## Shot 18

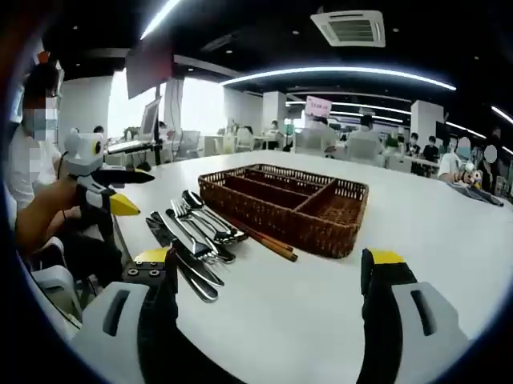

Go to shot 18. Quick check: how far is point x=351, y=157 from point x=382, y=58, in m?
2.03 m
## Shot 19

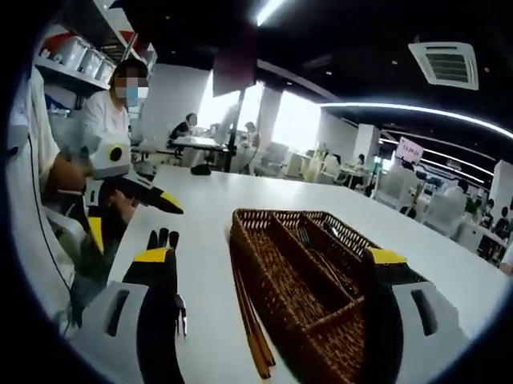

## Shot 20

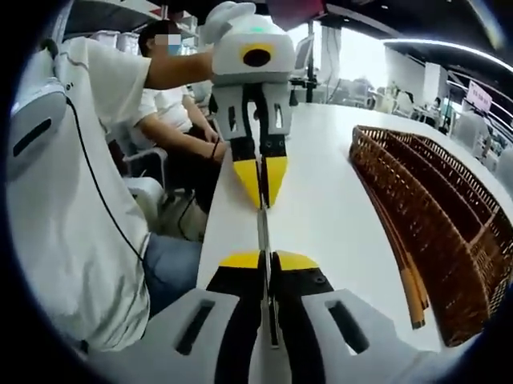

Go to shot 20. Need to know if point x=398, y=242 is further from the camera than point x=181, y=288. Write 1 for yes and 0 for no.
0
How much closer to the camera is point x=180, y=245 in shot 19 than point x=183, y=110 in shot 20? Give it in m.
0.49 m
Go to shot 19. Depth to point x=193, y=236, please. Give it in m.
0.28 m
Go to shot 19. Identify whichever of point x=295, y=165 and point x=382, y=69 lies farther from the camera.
Point x=295, y=165
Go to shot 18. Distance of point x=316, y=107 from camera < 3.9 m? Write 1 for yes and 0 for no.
1
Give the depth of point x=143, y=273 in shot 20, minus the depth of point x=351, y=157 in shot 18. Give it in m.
-1.67 m
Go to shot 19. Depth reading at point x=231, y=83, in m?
0.82 m
